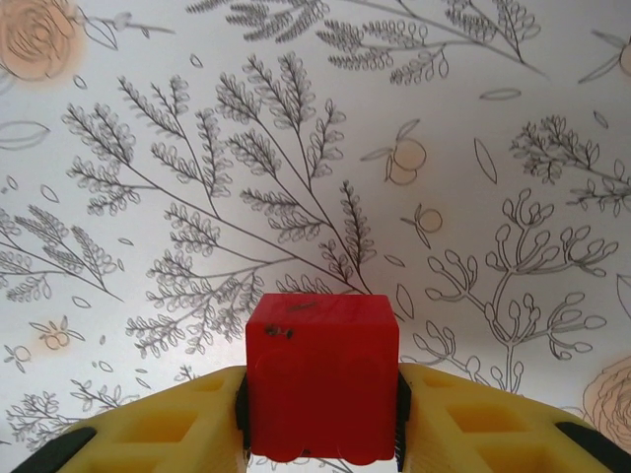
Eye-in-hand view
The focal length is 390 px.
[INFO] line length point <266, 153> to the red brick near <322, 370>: 7 centimeters
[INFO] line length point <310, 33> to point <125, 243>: 9 centimeters
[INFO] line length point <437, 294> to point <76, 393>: 13 centimeters
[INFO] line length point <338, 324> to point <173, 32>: 10 centimeters
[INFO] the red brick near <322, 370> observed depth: 8 centimeters
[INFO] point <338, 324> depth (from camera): 8 centimeters
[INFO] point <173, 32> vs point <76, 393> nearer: Point <173, 32>
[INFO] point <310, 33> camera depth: 11 centimeters
